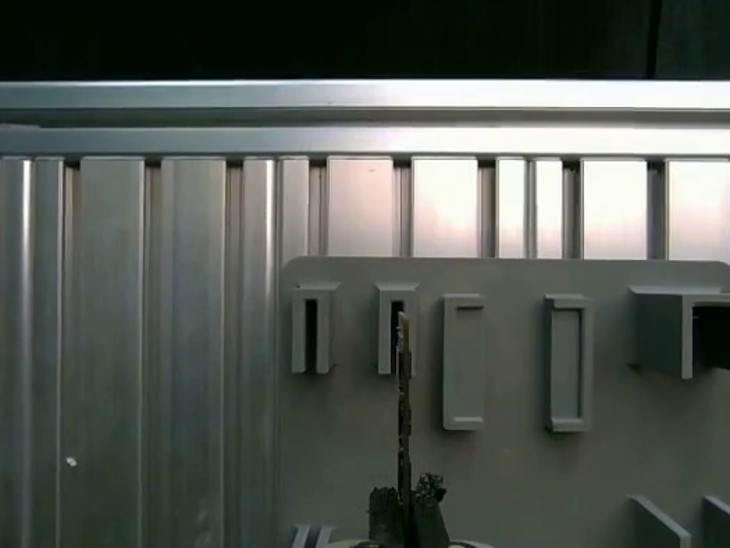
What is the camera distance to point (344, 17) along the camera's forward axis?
1.097 m

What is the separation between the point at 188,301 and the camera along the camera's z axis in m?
0.260

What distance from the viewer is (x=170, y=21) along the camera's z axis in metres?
1.111

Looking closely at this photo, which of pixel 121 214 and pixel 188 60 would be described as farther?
pixel 188 60

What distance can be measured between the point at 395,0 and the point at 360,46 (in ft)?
0.382

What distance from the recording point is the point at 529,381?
0.818 ft

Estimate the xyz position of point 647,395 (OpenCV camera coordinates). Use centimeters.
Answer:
(12.8, 5.5, 24.9)

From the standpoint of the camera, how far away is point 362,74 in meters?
1.091

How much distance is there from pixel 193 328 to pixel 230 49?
986 mm

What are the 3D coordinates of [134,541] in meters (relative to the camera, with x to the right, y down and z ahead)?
(-0.110, 0.128, 0.259)

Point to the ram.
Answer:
(403, 381)

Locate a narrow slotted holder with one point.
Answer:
[395,327]

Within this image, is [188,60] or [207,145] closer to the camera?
[207,145]

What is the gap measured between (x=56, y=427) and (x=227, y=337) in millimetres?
93

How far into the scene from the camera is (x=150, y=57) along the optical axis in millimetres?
1109

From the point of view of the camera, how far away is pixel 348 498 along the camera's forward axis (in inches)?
9.91

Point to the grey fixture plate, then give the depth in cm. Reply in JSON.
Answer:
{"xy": [505, 466], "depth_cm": 24.9}

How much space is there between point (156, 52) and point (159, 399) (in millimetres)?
1042

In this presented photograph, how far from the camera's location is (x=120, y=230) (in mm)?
262
